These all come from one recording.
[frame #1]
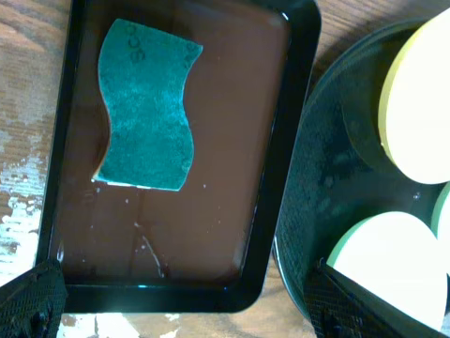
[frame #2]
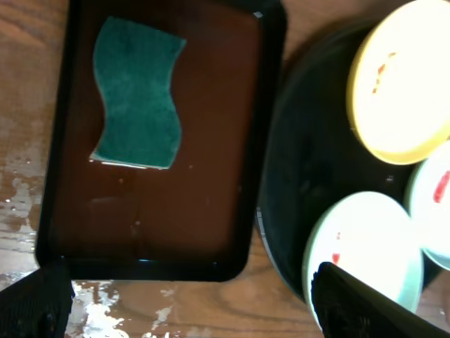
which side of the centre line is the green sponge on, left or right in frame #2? left
